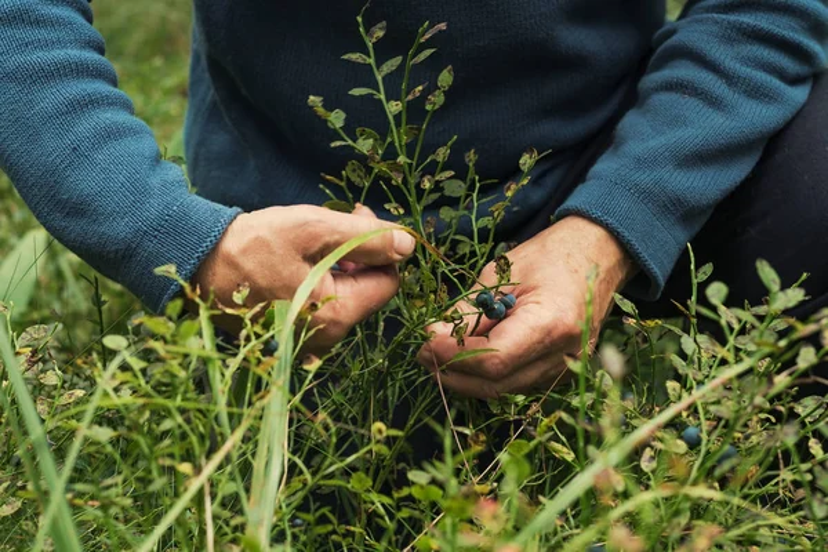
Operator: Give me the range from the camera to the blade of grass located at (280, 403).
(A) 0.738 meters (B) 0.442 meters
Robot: (A)
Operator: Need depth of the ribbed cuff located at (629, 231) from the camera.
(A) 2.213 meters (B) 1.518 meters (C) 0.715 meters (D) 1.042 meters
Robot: (D)
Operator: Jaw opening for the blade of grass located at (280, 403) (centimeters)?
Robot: 0.9 centimeters
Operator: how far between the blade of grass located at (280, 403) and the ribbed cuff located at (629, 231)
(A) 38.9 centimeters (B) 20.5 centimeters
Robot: (A)
